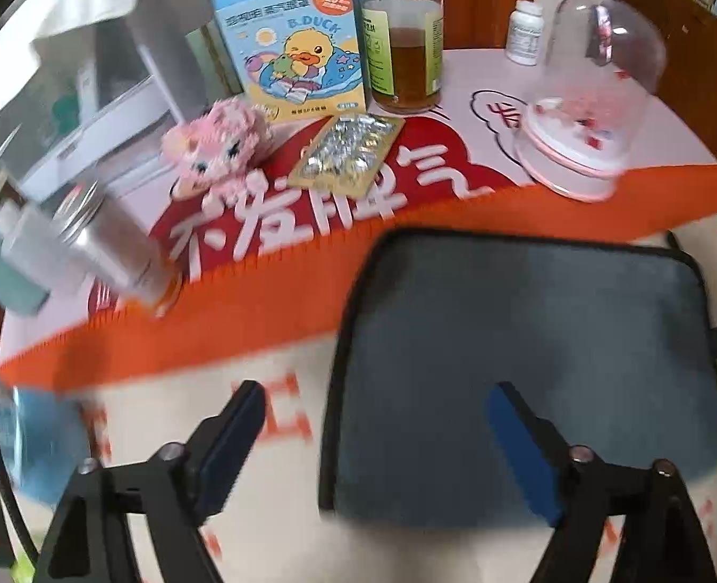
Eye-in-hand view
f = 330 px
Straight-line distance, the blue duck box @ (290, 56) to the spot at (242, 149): 109 millimetres.
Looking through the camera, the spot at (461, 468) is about 153 millimetres away.
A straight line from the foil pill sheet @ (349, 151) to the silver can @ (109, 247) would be 208 millimetres long.
